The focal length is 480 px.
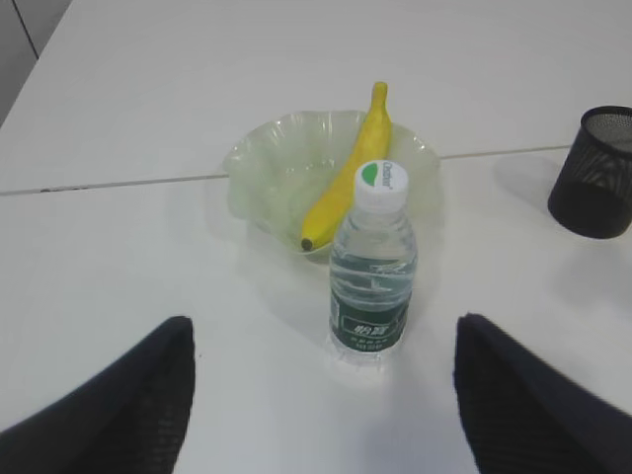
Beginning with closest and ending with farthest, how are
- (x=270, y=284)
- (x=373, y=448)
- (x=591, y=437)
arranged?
(x=591, y=437)
(x=373, y=448)
(x=270, y=284)

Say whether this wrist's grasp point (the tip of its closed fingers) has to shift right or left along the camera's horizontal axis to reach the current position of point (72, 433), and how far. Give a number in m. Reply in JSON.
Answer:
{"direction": "left", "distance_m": 0.038}

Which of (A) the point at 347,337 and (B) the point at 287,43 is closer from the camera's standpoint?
(A) the point at 347,337

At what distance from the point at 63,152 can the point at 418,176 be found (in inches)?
16.62

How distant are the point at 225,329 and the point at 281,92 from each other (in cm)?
39.2

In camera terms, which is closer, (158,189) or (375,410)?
(375,410)

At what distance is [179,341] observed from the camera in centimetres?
10.6

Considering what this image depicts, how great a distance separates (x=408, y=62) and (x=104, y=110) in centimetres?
44.7

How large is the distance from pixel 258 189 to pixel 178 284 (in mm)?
128

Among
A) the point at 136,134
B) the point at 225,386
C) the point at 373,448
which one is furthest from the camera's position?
the point at 136,134

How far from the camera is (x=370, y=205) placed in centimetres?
28.1

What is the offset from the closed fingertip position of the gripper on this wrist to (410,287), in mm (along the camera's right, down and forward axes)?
(62, 14, 212)

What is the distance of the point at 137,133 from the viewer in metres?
0.62

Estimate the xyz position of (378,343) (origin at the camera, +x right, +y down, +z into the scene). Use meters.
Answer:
(0.046, 0.090, 0.359)

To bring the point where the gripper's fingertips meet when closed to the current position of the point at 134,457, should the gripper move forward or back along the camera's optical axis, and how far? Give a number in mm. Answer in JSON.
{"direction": "back", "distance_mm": 35}

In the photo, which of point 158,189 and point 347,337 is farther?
point 158,189

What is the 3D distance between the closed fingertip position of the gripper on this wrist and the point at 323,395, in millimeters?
270

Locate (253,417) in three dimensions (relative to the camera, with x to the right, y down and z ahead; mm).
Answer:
(-47, 145, 359)

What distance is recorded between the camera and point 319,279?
45.1 centimetres

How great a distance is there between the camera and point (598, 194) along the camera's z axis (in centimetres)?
45.8

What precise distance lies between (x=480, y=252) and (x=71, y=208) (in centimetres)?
42.6

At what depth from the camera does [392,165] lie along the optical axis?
28.8 cm

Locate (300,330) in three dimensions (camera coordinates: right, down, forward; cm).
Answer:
(-1.4, 9.3, 41.2)

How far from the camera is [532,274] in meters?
0.46

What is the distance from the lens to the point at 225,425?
35.6cm

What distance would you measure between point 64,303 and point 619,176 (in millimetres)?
507

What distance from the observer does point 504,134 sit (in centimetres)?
61.4
